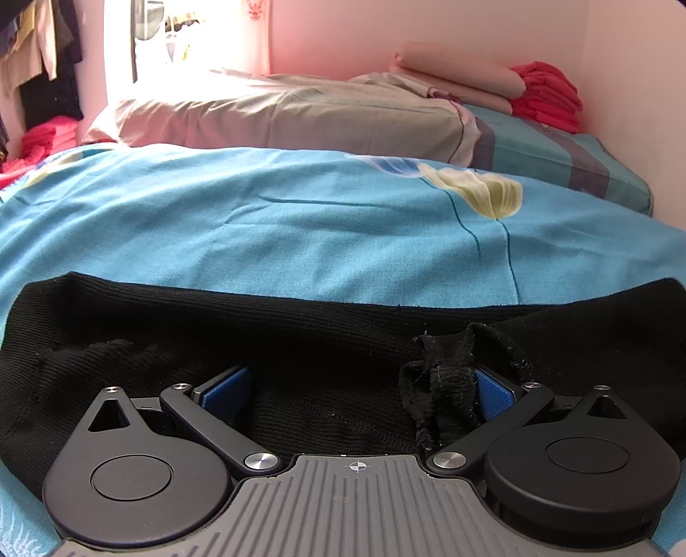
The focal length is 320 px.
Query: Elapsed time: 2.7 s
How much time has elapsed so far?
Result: The elapsed time is 2.7 seconds.
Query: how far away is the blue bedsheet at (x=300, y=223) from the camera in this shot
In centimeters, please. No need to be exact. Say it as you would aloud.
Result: Twenty-two centimetres.
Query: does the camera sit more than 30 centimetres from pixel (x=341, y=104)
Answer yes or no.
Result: Yes.
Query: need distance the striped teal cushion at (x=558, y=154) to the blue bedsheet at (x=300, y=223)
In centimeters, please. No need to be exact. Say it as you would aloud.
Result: Seventy-eight centimetres.
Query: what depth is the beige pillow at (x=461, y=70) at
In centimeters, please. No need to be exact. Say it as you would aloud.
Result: Eighty-three centimetres.
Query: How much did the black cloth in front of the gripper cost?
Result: Can't tell from the photo.
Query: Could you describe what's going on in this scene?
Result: A gripper with two dark fingers reaches toward a dark ribbed cloth lying on a blue sheet with a flower pattern. Behind it are pale bedding, a teal striped surface and a stack of folded red fabric. Clothes hang at the left, near a bright opening in the pale pinkish walls.
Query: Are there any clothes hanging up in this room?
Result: Yes, at the upper left.
